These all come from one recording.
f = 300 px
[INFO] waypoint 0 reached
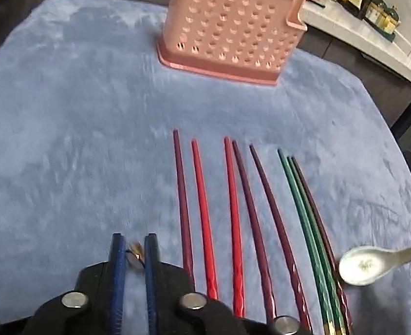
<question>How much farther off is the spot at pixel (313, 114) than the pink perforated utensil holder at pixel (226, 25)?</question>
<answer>0.097 m.</answer>
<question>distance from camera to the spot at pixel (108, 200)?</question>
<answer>0.236 m.</answer>
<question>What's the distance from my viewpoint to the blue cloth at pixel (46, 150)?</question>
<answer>0.240 m.</answer>
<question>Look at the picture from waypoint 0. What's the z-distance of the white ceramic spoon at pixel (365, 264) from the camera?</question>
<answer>0.282 m.</answer>
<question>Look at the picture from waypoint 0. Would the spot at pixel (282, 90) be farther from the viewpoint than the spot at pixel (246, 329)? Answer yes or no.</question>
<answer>Yes.</answer>
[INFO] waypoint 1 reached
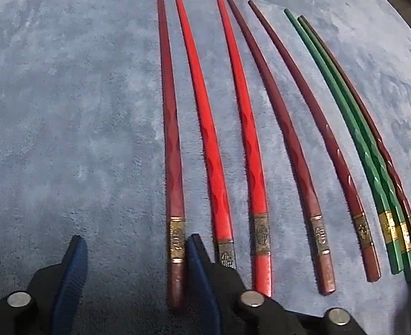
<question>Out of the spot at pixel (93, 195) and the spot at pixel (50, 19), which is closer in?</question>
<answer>The spot at pixel (93, 195).</answer>
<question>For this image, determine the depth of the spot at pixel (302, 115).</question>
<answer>0.189 m.</answer>
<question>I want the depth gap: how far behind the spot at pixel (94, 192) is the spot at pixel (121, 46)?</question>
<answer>0.047 m.</answer>
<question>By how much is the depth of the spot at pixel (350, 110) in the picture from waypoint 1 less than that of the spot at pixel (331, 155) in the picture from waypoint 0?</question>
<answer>0.181 m.</answer>
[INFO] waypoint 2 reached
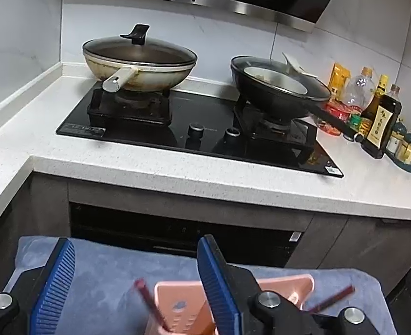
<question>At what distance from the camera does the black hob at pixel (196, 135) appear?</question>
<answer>0.729 m.</answer>
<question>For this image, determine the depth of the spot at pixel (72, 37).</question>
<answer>0.960 m.</answer>
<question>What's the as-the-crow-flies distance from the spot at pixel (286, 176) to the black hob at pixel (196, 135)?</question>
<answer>0.243 m.</answer>
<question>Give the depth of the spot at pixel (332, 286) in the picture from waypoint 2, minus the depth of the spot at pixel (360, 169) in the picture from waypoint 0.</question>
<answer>0.111 m.</answer>
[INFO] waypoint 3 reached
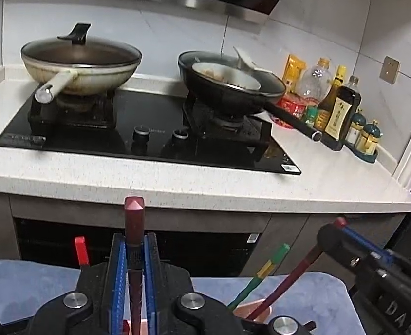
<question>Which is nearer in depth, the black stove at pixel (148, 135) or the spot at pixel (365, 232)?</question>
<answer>The black stove at pixel (148, 135).</answer>
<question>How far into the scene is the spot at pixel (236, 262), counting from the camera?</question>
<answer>0.786 m.</answer>
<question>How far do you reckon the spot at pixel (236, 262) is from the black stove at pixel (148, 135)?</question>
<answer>0.410 m.</answer>
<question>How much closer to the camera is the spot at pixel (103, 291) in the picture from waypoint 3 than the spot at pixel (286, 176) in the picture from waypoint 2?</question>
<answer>0.631 m.</answer>
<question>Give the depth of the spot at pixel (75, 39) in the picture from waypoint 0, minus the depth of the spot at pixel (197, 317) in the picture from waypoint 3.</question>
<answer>0.277 m.</answer>
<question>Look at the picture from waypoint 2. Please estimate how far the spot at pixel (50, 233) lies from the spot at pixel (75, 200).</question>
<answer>0.148 m.</answer>
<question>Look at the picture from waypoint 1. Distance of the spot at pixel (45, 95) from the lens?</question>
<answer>0.142 m.</answer>
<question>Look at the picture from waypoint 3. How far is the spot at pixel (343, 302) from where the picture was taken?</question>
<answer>0.514 m.</answer>
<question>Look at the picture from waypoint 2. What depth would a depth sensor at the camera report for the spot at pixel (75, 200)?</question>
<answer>0.632 m.</answer>
